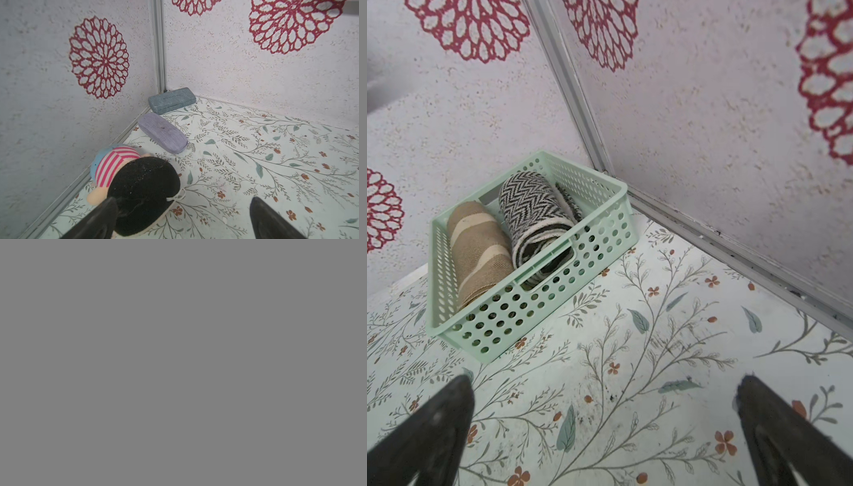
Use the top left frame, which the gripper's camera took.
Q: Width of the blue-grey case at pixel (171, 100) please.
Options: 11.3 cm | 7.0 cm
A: 7.0 cm
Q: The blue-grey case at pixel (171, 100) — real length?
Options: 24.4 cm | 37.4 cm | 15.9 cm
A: 15.9 cm
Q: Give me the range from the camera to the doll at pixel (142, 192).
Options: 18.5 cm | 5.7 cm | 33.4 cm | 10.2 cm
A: 18.5 cm
